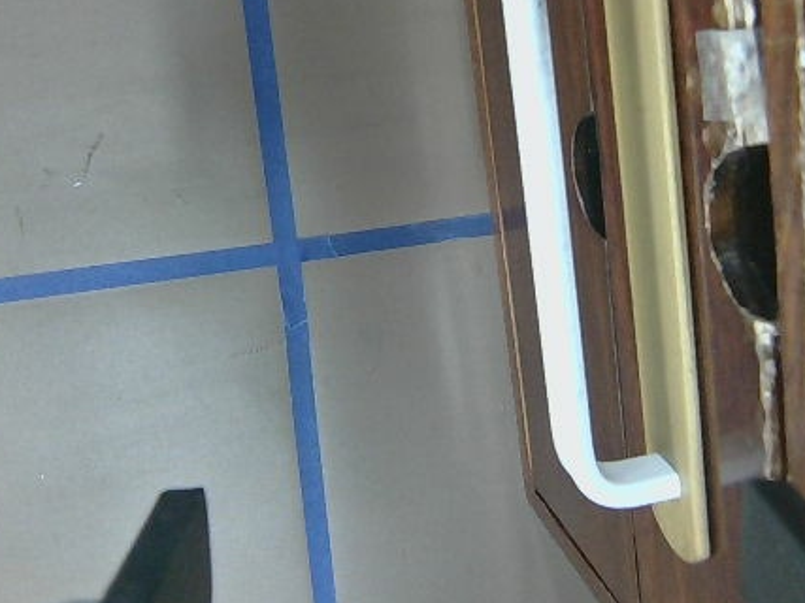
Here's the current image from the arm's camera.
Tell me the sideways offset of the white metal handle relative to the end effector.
5.1 centimetres right
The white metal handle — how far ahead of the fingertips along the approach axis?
Approximately 6.8 centimetres
